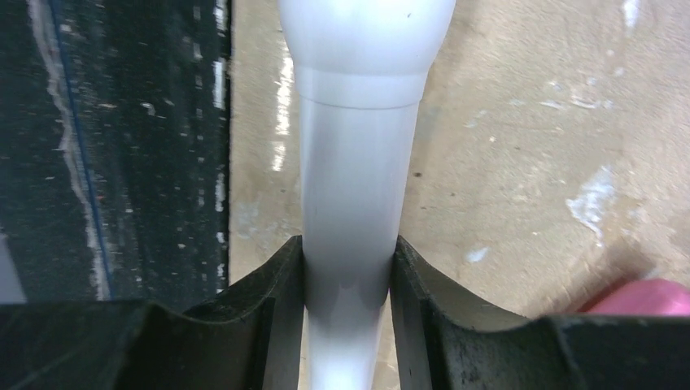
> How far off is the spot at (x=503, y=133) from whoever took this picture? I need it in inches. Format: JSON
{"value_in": 4.9}
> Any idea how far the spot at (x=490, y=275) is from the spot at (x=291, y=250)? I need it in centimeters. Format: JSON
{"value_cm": 8.7}
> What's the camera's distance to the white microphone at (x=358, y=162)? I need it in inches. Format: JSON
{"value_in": 3.8}
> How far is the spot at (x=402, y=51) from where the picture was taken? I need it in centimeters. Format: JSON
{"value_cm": 8.0}
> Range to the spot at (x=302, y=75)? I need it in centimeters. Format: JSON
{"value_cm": 8.9}
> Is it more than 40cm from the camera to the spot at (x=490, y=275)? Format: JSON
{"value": false}
